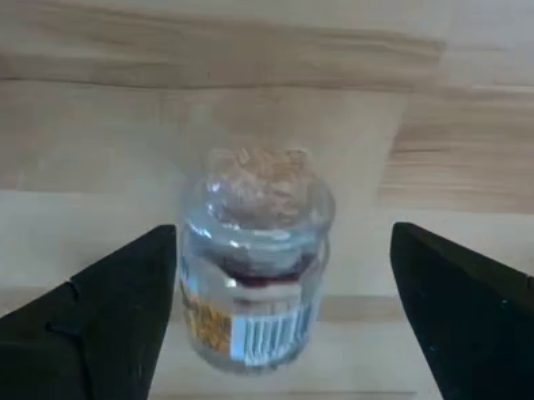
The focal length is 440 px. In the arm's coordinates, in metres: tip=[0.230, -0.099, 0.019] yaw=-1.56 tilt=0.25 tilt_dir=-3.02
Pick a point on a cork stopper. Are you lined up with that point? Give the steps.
Cork stopper: at (263, 181)
Spot straight below the gripper: (294, 246)
Gap right in the picture ~ -0.008 m
Gap up in the picture ~ 0.015 m
Picture right, in the arm's axes = (cos(yaw), sin(yaw)) = (cos(-1.56), sin(-1.56)) = (0.011, -1.000)
Picture up, in the arm's axes = (-sin(yaw), cos(yaw)) = (1.000, 0.011)
Move = gap right * picture right + gap up * picture up = -0.008 * (0.011, -1.000) + 0.015 * (1.000, 0.011) = (0.015, 0.008) m
Goal = tip + move = (0.230, -0.099) + (0.015, 0.008) = (0.245, -0.091) m
Length of the move = sqrt(0.015**2 + 0.008**2) = 0.017 m
Lined up (within 0.02 m)? 0.017 < 0.02, so yes
